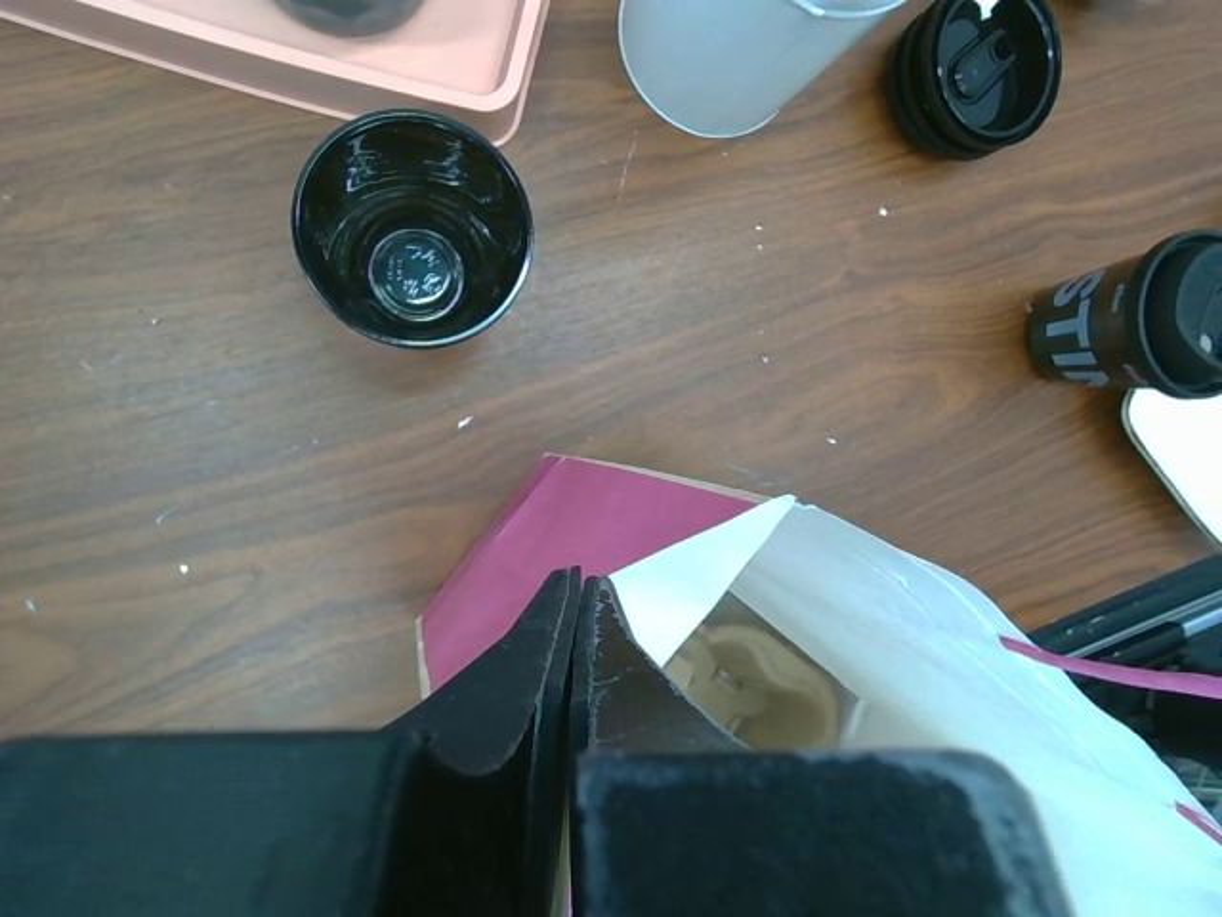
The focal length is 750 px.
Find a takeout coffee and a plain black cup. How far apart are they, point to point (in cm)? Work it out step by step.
Takeout coffee: at (1117, 316), depth ≈ 39.4 cm
Plain black cup: at (409, 226), depth ≈ 36.2 cm
Gap in the image plane ≈ 37.1 cm
Depth gap = 39.4 − 36.2 = 3.2 cm
Straight-line distance = √(gap in the image plane² + depth gap²) = √(37.1² + 3.2²) = 37.2 cm
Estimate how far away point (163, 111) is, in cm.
34.3
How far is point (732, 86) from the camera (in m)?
0.36
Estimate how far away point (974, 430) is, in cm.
46.8
